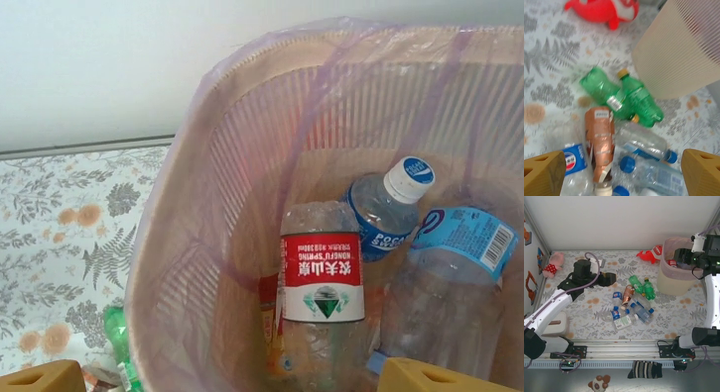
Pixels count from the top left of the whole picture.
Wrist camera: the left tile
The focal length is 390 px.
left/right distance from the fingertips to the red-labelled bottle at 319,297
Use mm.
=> Best guess: 63 millimetres to the right.
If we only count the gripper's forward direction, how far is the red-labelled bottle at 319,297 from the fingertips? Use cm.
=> Still 16.1 centimetres.
